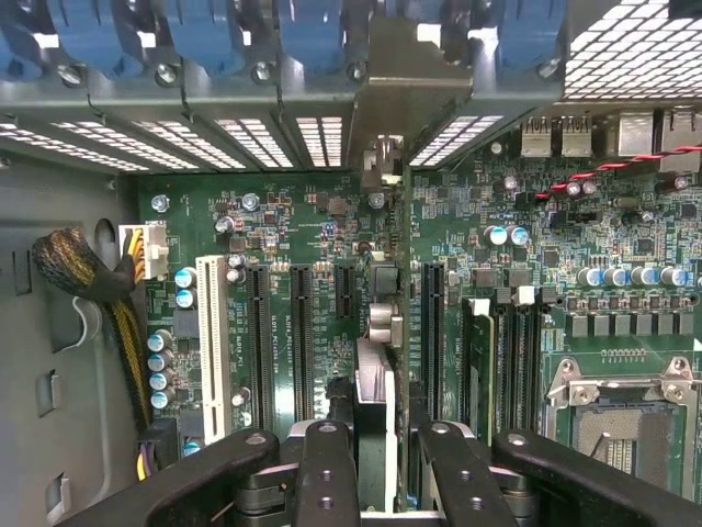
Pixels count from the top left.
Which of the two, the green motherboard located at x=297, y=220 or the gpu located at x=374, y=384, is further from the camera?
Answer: the green motherboard
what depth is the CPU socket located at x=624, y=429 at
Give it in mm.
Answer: 212 millimeters
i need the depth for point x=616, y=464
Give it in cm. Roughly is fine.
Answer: 21 centimeters
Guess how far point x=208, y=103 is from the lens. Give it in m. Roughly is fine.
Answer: 0.10 meters
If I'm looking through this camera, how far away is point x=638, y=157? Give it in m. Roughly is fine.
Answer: 0.16 meters
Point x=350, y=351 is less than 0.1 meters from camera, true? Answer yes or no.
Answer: no
